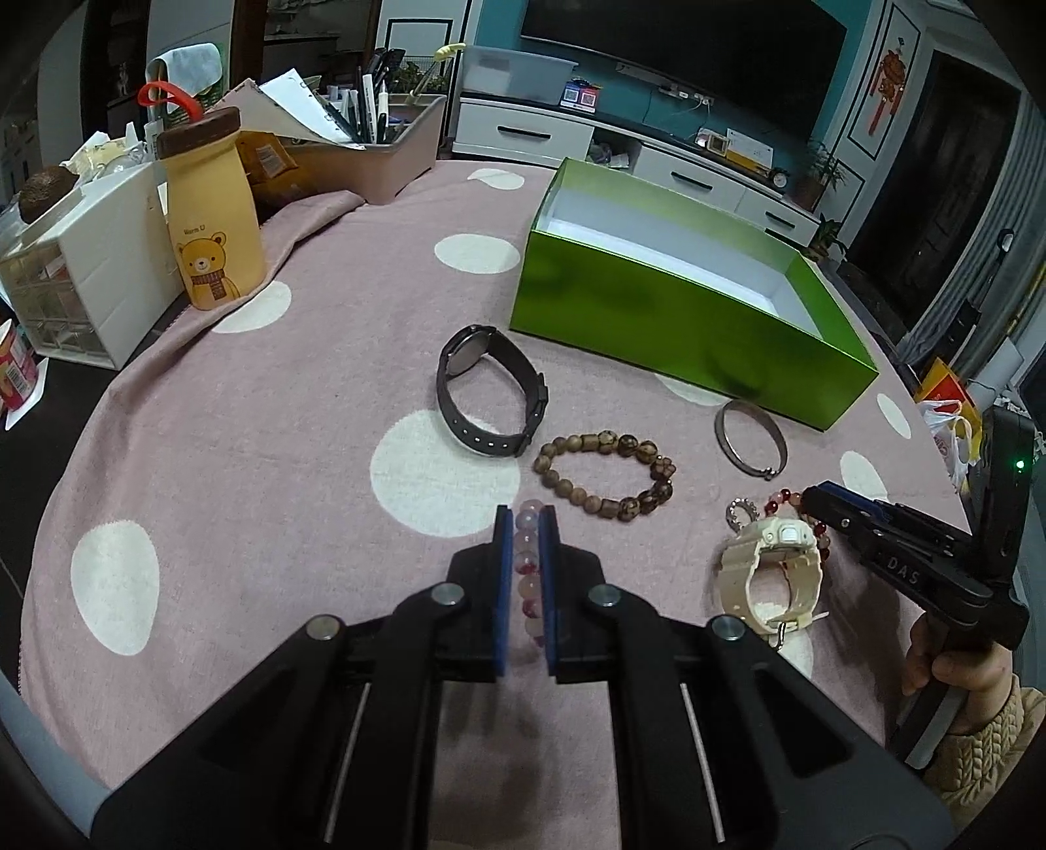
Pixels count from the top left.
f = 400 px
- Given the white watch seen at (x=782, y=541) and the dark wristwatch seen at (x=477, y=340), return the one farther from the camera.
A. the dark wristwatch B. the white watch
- A
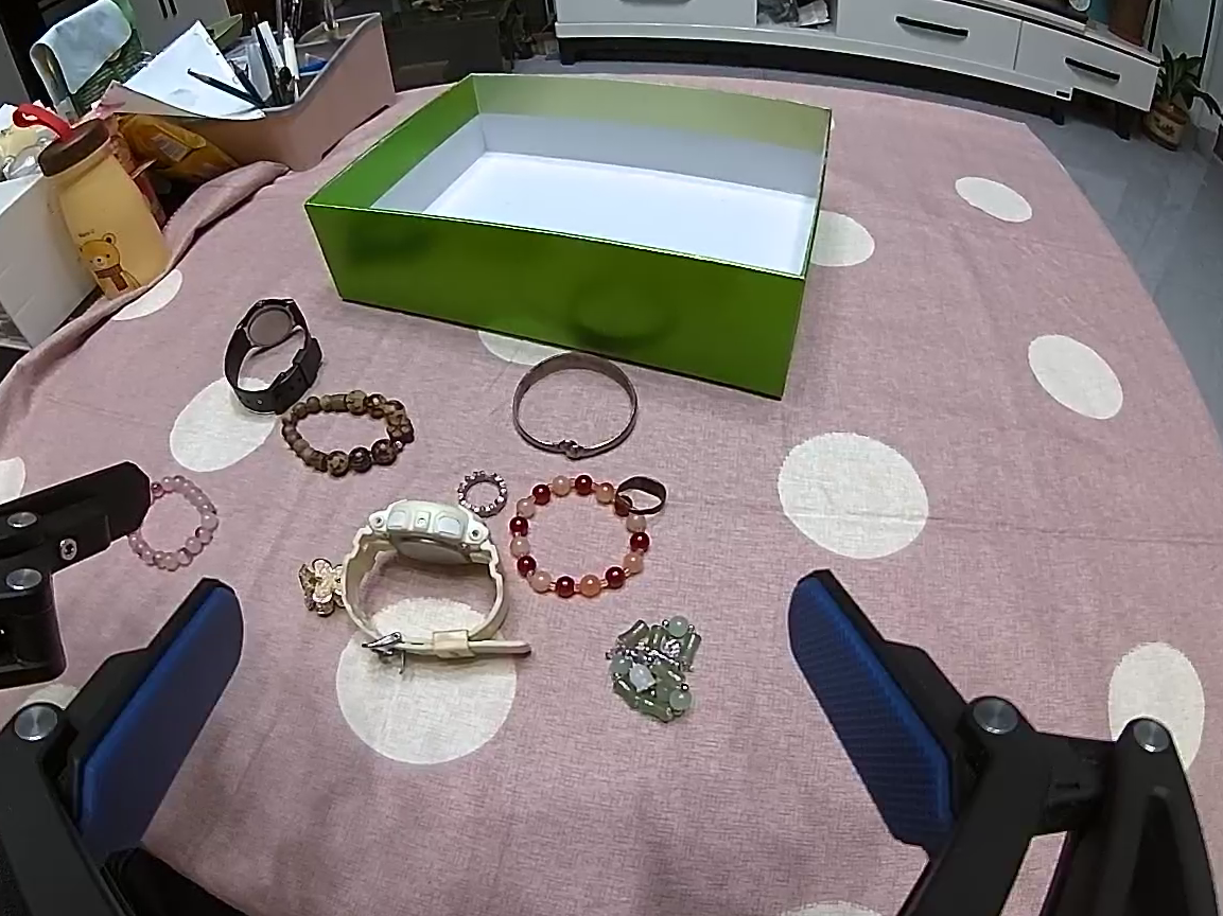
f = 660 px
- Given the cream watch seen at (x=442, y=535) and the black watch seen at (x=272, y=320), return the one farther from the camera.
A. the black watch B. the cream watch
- A
